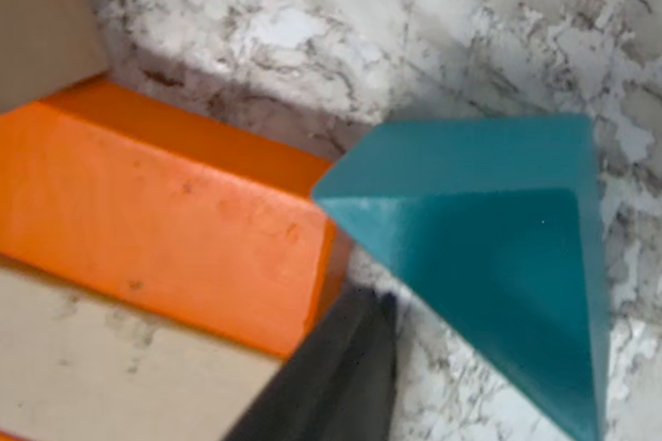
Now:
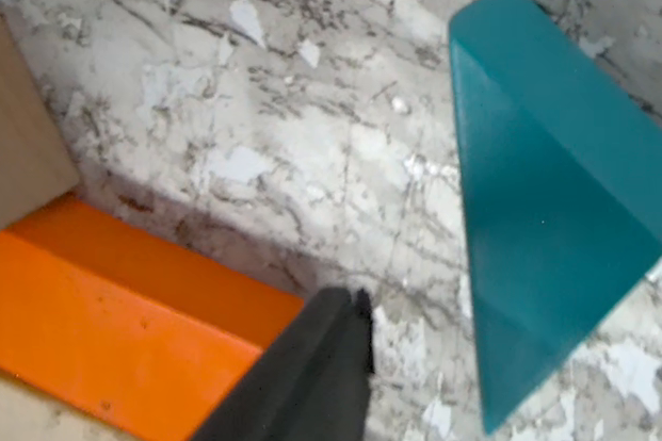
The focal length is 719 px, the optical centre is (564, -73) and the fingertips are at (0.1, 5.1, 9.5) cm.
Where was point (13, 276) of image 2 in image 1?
[33, 148]
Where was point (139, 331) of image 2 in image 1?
[180, 201]
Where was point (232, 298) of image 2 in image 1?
[279, 166]
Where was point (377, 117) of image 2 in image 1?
out of view
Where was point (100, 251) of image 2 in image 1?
[135, 122]
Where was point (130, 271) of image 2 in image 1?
[170, 139]
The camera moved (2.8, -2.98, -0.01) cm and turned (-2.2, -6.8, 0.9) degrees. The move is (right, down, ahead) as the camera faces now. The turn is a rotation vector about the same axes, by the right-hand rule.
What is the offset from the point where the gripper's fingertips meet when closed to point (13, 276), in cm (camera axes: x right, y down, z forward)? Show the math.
Same point in image 1: (33, 148)
Lens distortion: small
Without the rotation = (33, 148) rotated by (2.2, 6.8, -0.9) degrees = (162, 110)
Shift in y = 110 - 276 = -166 px
Pixels from centre = 110 - (-73) = 183 px
Depth = (focal length * move down - pixels from centre * move ahead) / shift = (719 * (-2.98) - 183 * (-0.01)) / (-166) = (-2142.62 - (-1.83)) / (-166) = -2140.79 / (-166) = 12.9 cm
Right of the camera ≈ -10.0 cm
Down from the camera ≈ 5.9 cm
Offset = (right, down, depth) - fingertips = (-10.0, 5.9, 12.9) - (0.1, 5.1, 9.5) = (-10.1, 0.8, 3.4) cm
Between the fingers? no
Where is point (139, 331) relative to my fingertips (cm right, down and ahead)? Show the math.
Same point in image 1: (180, 201)
Lens distortion: small
Without the rotation = (180, 201) rotated by (2.2, 6.8, -0.9) degrees = (292, 161)
Shift in y = 161 - 331 = -170 px
Pixels from centre = 161 - (-73) = 234 px
Depth = (focal length * move down - pixels from centre * move ahead) / shift = (719 * (-2.98) - 234 * (-0.01)) / (-170) = (-2142.62 - (-2.34)) / (-170) = -2140.28 / (-170) = 12.6 cm
Right of the camera ≈ -7.5 cm
Down from the camera ≈ 6.6 cm
Offset = (right, down, depth) - fingertips = (-7.5, 6.6, 12.6) - (0.1, 5.1, 9.5) = (-7.6, 1.5, 3.1) cm
Between the fingers? no
